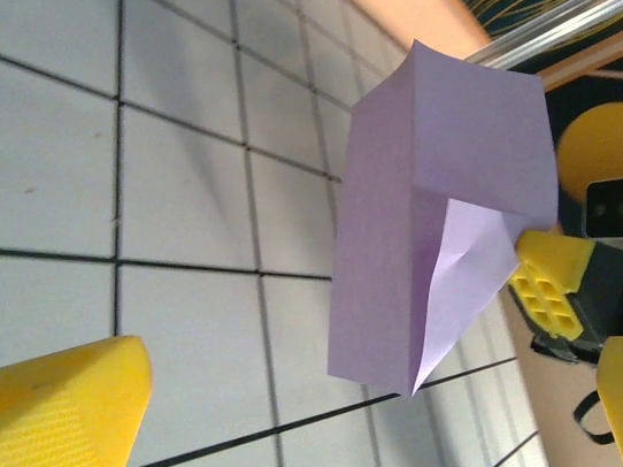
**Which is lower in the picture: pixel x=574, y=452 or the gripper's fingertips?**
pixel x=574, y=452

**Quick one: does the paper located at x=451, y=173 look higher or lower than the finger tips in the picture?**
higher

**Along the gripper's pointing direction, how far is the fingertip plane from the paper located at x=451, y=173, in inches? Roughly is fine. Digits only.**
6

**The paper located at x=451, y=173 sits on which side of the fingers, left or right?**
right

